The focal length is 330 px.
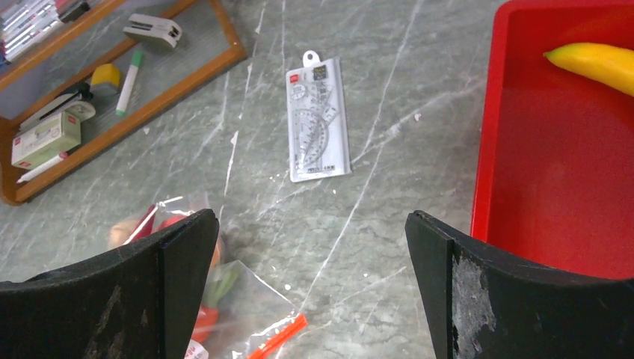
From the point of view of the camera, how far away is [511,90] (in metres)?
0.379

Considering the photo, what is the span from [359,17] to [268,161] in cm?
25.2

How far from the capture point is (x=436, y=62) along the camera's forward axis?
422 millimetres

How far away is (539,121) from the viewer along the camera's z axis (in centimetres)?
36.1

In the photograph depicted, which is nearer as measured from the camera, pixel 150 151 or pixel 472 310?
pixel 472 310

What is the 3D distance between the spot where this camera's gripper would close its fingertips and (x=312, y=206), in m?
0.268

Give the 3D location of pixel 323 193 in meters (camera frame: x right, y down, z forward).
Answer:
(0.001, 0.020, 0.418)

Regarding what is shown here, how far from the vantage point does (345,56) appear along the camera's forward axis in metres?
0.466

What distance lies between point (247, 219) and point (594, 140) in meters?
0.413

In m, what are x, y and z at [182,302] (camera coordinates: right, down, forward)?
(-0.049, 0.043, 0.112)

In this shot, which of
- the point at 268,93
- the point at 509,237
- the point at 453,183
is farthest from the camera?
the point at 268,93

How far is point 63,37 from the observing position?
0.411 metres

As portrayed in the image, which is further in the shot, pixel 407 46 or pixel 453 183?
pixel 407 46

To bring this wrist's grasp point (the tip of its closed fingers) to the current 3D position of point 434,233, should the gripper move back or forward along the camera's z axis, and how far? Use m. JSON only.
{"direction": "back", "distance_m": 0.039}

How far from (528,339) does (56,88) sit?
2.635 ft

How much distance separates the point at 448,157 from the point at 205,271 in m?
0.323

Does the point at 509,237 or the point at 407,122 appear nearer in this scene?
the point at 509,237

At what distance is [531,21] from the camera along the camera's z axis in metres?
0.335

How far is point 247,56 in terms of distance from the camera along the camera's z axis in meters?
0.521

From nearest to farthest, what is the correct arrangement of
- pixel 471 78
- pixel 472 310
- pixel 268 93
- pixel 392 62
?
pixel 472 310 < pixel 471 78 < pixel 392 62 < pixel 268 93

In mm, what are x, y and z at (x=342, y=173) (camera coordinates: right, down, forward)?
(24, -5, 413)

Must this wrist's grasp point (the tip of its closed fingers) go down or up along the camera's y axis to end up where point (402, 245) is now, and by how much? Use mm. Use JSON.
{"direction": "down", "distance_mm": 59}

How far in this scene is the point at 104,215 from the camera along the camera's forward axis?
1.704 ft

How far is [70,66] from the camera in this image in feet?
2.131

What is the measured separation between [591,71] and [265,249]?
0.421 m

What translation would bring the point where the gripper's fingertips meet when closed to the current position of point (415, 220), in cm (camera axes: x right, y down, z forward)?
(4.4, -0.1, -1.5)

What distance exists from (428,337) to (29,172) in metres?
0.681
